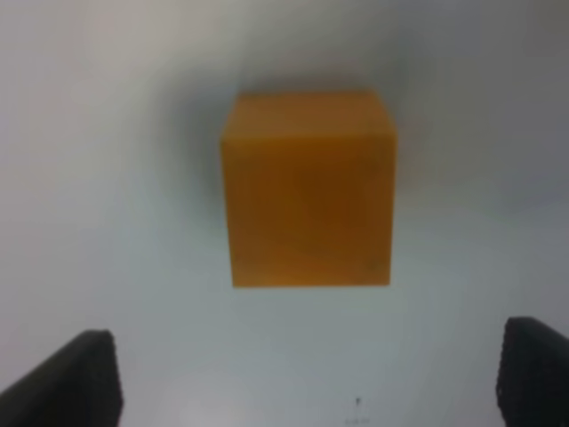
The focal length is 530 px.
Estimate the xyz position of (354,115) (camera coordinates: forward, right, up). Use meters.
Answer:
(0.129, 0.017, 0.024)

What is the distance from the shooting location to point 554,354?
9.7 centimetres

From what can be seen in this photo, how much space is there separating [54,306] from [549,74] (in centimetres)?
16.1

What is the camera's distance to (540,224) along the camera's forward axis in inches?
6.26

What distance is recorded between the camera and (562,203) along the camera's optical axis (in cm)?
15.7

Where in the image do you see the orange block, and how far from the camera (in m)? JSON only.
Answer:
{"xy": [307, 190], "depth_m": 0.120}

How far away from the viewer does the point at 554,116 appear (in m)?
0.148

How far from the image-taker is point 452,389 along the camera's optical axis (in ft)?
0.602

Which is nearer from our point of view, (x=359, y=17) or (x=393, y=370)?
(x=359, y=17)

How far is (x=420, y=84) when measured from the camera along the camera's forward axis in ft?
0.480

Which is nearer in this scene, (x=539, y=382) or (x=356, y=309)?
(x=539, y=382)

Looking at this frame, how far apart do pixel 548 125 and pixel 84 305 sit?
0.149 m

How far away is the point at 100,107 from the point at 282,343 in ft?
0.303

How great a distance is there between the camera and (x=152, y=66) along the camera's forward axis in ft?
0.474

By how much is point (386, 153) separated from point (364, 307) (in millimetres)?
71

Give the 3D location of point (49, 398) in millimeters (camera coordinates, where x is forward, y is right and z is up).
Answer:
(90, -39, -30)

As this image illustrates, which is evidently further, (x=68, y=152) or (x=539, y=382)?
(x=68, y=152)

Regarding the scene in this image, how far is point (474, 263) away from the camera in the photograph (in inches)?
6.46
